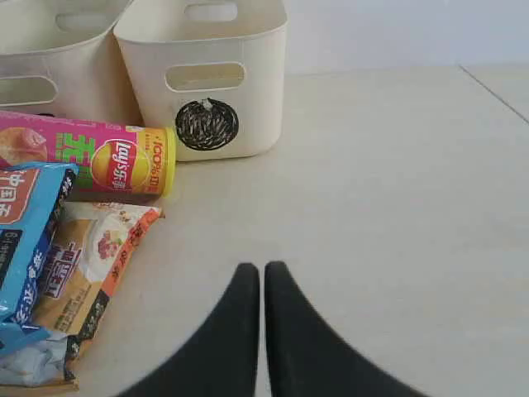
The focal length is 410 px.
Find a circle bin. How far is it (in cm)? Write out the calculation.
Pixel: (204, 61)
Opposite edges: (131, 80), (283, 80)
Size in the image = 283 − 131 = 152 px
True size ≈ 15.7 cm
Distance = focal length × true size / size in the image = 410 × 15.7 / 152 = 42.3 cm
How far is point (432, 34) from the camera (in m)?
0.62
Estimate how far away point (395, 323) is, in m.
0.30
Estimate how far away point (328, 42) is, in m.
0.62
